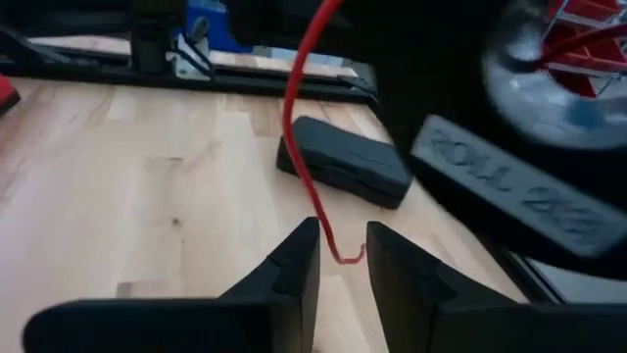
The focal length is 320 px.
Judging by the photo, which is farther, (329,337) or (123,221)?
(123,221)

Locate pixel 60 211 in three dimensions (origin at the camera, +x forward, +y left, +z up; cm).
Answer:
(26.8, 21.7, -2.8)

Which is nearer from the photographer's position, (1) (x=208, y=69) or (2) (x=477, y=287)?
(2) (x=477, y=287)

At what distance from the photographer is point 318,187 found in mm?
370

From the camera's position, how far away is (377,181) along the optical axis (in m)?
0.355

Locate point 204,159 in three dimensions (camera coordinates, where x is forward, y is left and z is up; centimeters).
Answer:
(36.4, 12.7, 2.2)

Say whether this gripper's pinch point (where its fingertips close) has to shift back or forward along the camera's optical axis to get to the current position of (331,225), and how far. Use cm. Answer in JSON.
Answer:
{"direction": "forward", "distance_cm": 21.9}

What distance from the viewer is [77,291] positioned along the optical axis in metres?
0.221

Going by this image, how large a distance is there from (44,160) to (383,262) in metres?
0.364

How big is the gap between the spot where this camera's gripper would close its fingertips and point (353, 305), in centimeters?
17.7

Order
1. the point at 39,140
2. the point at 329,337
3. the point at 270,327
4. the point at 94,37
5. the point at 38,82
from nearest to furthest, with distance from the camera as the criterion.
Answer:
the point at 270,327 < the point at 329,337 < the point at 39,140 < the point at 38,82 < the point at 94,37

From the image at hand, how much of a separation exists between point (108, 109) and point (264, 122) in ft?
0.648

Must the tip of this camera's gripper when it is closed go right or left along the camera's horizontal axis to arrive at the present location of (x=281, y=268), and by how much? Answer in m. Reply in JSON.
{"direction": "left", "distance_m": 0.018}

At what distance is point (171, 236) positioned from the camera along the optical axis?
0.899ft

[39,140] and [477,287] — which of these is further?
[39,140]

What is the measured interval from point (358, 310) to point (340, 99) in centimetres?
39.9

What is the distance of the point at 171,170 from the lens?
33.9 centimetres

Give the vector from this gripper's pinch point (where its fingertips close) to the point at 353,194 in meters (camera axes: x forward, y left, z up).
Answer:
(0.266, -0.034, -0.001)

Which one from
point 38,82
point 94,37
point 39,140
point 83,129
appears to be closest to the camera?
point 39,140

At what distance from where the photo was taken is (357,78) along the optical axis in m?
0.627

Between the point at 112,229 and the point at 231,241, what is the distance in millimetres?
99

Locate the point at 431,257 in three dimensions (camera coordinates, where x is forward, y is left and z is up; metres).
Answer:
(0.076, -0.028, -0.019)

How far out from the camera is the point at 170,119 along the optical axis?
16.24 inches

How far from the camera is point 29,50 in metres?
0.398

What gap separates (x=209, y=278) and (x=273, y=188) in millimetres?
128

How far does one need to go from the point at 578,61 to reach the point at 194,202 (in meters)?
3.315

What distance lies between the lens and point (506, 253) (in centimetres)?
33.2
